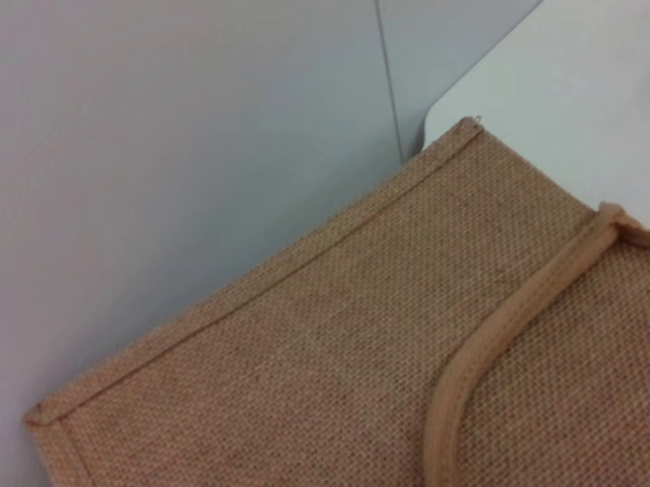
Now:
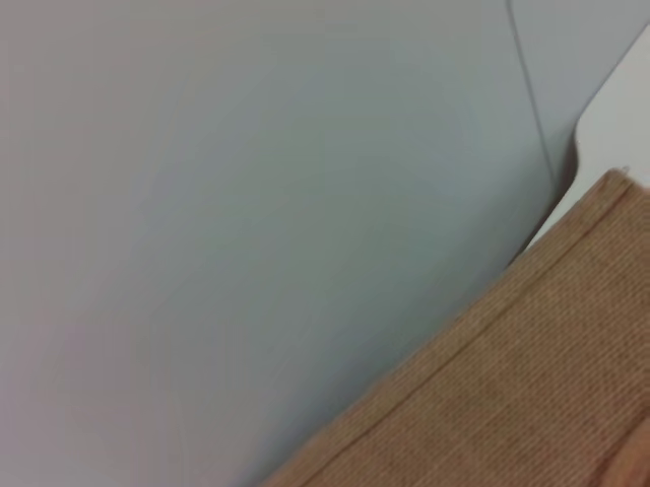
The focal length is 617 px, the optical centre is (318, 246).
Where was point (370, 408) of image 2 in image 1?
[219, 304]
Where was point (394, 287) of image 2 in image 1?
[261, 211]
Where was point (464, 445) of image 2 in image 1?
[304, 338]
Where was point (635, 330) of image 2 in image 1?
[468, 248]
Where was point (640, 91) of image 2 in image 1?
[503, 81]
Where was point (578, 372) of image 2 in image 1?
[415, 280]
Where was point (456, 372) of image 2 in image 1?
[307, 277]
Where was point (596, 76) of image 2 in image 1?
[468, 64]
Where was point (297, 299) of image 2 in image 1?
[160, 193]
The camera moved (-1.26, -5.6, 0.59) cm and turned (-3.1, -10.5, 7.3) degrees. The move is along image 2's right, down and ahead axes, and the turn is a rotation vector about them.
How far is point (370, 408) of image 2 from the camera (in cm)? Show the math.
Same point in image 1: (219, 304)
Lens distortion: small
Corrected for the turn = (219, 304) rotated by (3.1, 10.5, -7.3) degrees = (339, 275)
Parallax in y = 275 - 408 = -133 px
Pixels from centre = 275 - 246 = 29 px
Depth = (focal length * move down - pixels from centre * move ahead) / parallax = (617 * (-5.6) - 29 * 0.59) / (-133) = (-3455.2 - 17.11) / (-133) = -3472.31 / (-133) = 26.1 cm
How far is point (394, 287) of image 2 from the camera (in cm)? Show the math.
Same point in image 1: (261, 211)
Lens distortion: small
Corrected for the turn = (261, 211) rotated by (3.1, 10.5, -7.3) degrees = (368, 178)
Parallax in y = 178 - 287 = -109 px
Pixels from centre = 178 - 246 = -68 px
Depth = (focal length * move down - pixels from centre * move ahead) / parallax = (617 * (-5.6) - (-68) * 0.59) / (-109) = (-3455.2 - (-40.12)) / (-109) = -3415.08 / (-109) = 31.3 cm
